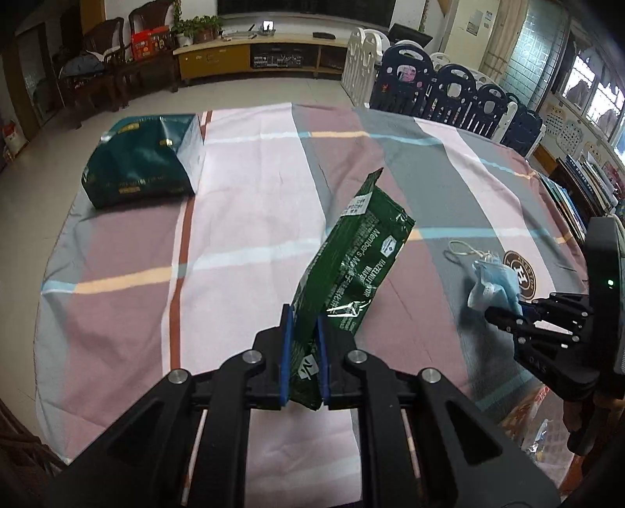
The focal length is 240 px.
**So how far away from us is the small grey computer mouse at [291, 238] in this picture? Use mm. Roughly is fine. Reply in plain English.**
I'd need a view that shows the small grey computer mouse, and this one doesn't.

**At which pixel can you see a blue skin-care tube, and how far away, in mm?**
I can't tell, because I don't see any blue skin-care tube.

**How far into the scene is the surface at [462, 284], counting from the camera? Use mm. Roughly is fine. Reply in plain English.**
Approximately 227 millimeters.

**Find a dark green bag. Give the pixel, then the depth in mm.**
[145, 160], 211 millimeters

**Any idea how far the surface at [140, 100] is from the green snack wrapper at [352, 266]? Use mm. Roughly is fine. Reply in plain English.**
2494 millimeters

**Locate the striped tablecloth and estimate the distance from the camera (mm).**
[242, 203], 256 millimeters

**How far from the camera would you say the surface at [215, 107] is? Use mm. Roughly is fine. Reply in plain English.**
I'd say 1375 millimeters.

